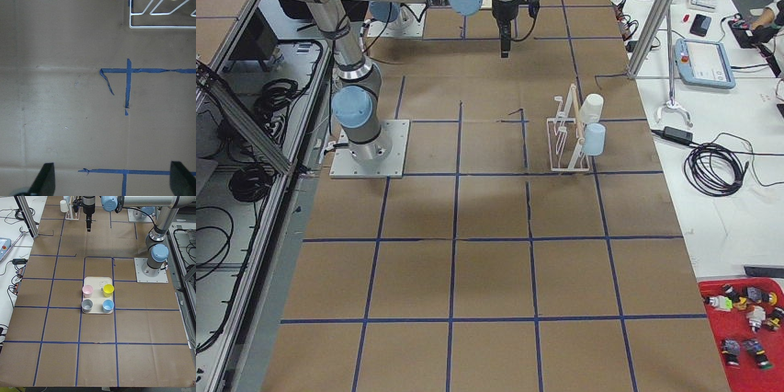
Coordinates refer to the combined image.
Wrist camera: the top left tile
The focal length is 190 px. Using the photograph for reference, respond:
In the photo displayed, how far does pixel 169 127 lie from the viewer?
440 mm

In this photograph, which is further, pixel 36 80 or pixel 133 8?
pixel 36 80

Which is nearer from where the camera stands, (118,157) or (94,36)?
(94,36)

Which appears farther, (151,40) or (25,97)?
(25,97)

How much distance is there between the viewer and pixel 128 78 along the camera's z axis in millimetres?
428

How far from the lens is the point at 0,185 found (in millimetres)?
480

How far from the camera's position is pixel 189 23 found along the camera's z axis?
1.331 feet

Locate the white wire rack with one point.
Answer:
[169, 27]

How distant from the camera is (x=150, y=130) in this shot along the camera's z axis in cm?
44.3

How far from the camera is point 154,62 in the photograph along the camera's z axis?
42.1 centimetres

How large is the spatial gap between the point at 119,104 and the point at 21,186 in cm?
32.4

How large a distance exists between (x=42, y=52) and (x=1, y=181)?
340 millimetres

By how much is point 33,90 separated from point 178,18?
0.358 meters

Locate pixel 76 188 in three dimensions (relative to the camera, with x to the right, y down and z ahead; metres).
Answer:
(-0.054, 0.226, 0.472)

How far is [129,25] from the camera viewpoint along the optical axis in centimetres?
40.9

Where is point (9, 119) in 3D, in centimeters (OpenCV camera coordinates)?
(-21.1, 5.0, 45.3)

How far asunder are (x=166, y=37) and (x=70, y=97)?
25.1 cm

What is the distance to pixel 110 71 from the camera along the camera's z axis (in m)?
0.428
